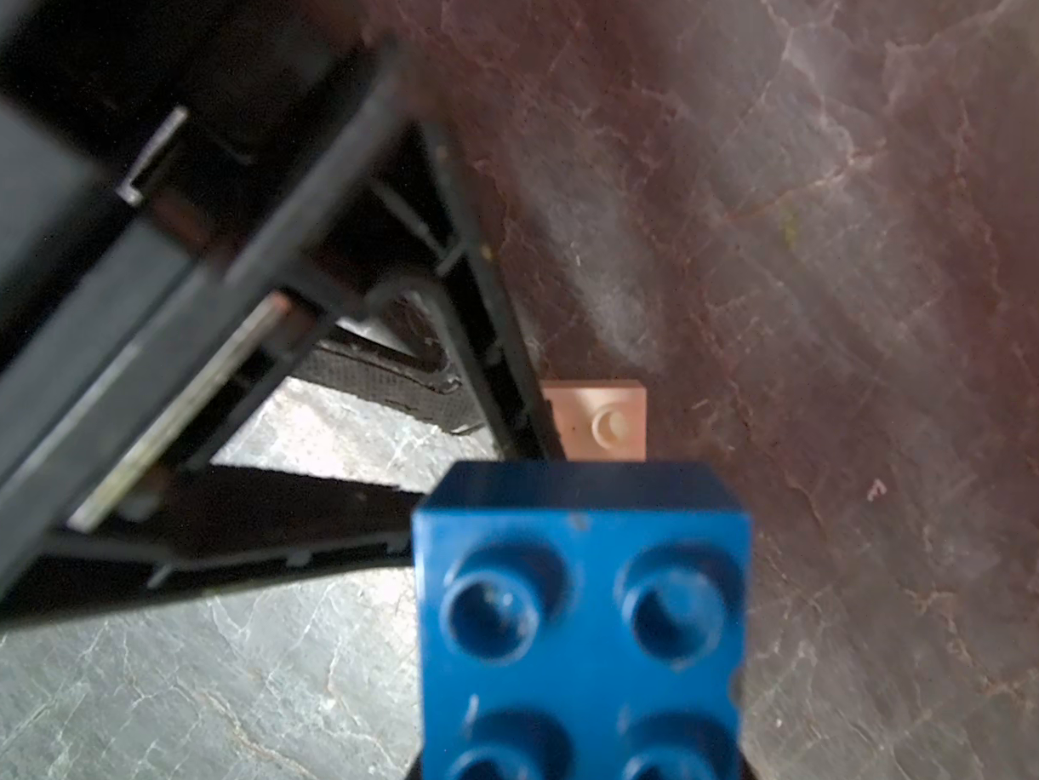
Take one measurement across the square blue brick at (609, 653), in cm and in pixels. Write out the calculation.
Actual size: about 3.1 cm
Edge pixels: (421, 651), (742, 655)
Size in the image = sqrt((742 - 421)^2 + (655 - 651)^2) = 321 px
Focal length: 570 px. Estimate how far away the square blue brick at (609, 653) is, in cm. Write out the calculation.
Depth = focal length * actual size / size in the image = 570 * 3.1 / 321 = 5.5 cm
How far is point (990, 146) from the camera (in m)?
0.140
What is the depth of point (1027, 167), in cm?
14.0
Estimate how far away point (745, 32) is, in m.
0.138
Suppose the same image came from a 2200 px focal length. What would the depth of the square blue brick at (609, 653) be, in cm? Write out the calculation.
Depth = focal length * actual size / size in the image = 2200 * 3.1 / 321 = 21.2 cm
